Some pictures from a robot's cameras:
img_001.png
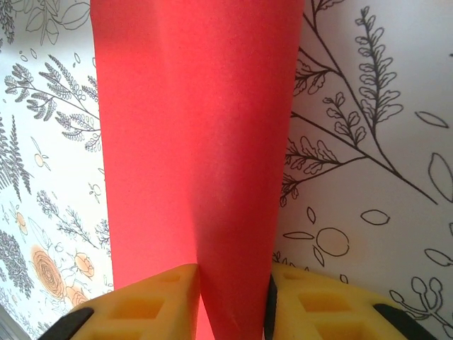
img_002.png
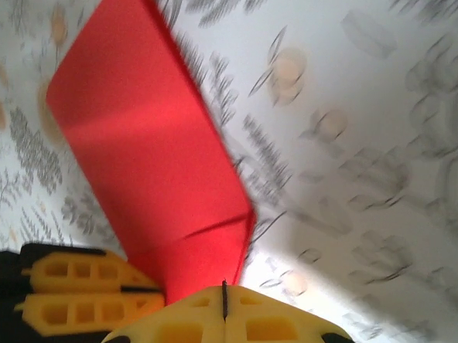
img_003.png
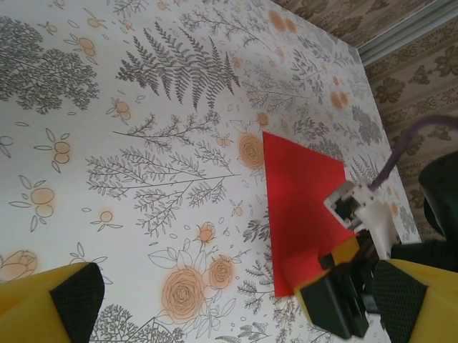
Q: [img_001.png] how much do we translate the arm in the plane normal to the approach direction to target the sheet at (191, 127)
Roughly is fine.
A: 0 inches left and 2 inches up to line up with the sheet at (191, 127).
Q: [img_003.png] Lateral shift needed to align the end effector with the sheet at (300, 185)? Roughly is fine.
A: Approximately 4 inches right.
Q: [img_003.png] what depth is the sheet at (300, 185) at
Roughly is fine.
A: Close to 15 inches.
